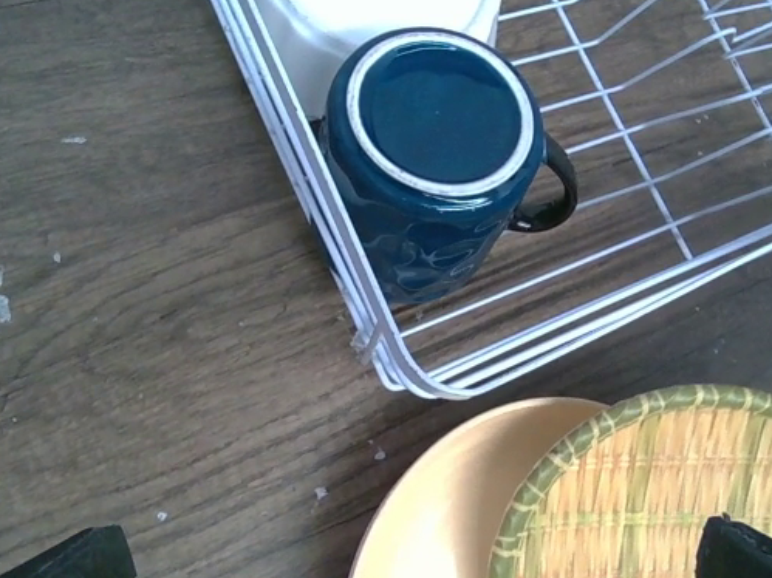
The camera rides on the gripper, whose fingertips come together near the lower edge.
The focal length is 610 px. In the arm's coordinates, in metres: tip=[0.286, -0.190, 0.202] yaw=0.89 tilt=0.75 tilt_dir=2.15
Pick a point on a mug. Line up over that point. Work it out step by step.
Mug: at (437, 146)
Where the gripper would land: (299, 526)
Gap right in the picture: about 0.032 m
Gap up in the picture: about 0.133 m
Picture right, in the arm's axes = (cos(yaw), sin(yaw)) = (cos(0.89), sin(0.89)) = (0.629, 0.777)
Picture up, in the arm's axes = (-sin(yaw), cos(yaw)) = (-0.777, 0.629)
Move = gap right * picture right + gap up * picture up = 0.032 * (0.629, 0.777) + 0.133 * (-0.777, 0.629) = (-0.083, 0.109) m
Goal = tip + move = (0.286, -0.190) + (-0.083, 0.109) = (0.203, -0.081) m
Distance to move = sqrt((-0.083)^2 + 0.109^2) = 0.137 m
Lined up to begin with (within 0.02 m)? 0.137 >= 0.02, so no
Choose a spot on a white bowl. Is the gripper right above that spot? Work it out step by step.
White bowl: at (319, 10)
Where the gripper would land: (299, 526)
Gap right in the picture: about -0.007 m (as if seen from straight overhead; perspective puts the point's pixel right of the landing spot)
Gap up in the picture: about 0.220 m
Picture right, in the arm's axes = (cos(yaw), sin(yaw)) = (cos(0.89), sin(0.89)) = (0.629, 0.777)
Picture up, in the arm's axes = (-sin(yaw), cos(yaw)) = (-0.777, 0.629)
Move = gap right * picture right + gap up * picture up = -0.007 * (0.629, 0.777) + 0.220 * (-0.777, 0.629) = (-0.175, 0.133) m
Goal = tip + move = (0.286, -0.190) + (-0.175, 0.133) = (0.111, -0.057) m
Distance to move = sqrt((-0.175)^2 + 0.133^2) = 0.220 m
Lined up (within 0.02 m)? 0.220 >= 0.02, so no
